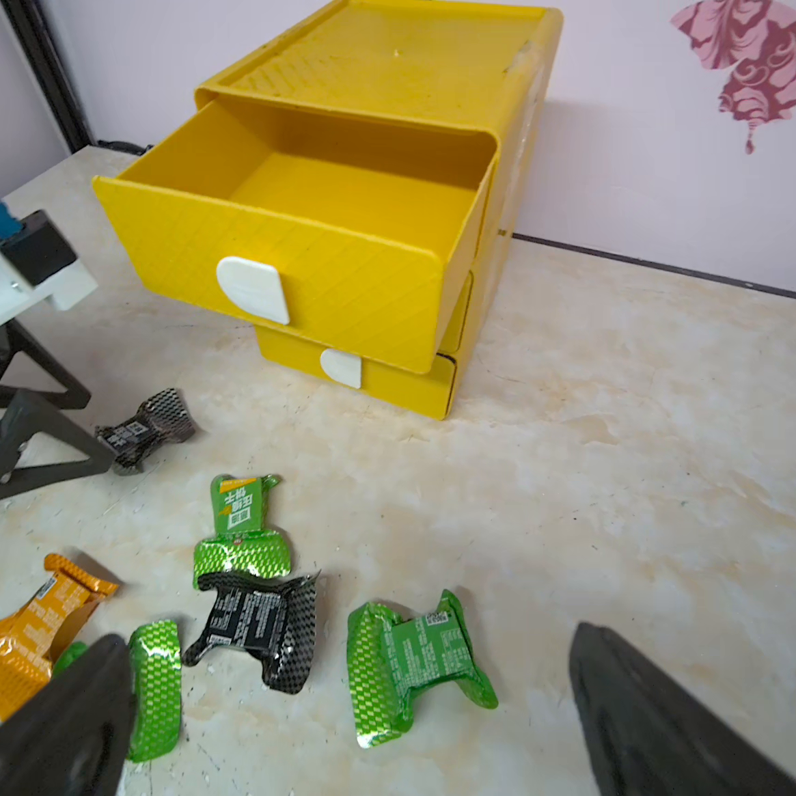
The green packet at (413, 663) or the drawer at (339, 235) — which is the hand nearer to?
Answer: drawer
